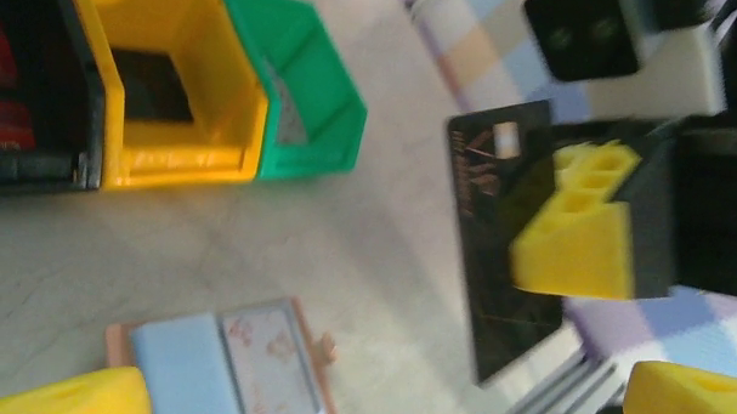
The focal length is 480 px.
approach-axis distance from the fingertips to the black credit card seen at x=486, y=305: 5.3cm
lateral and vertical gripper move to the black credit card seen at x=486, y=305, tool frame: right: 3.2cm / down: 2.0cm
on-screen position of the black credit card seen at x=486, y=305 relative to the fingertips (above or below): above
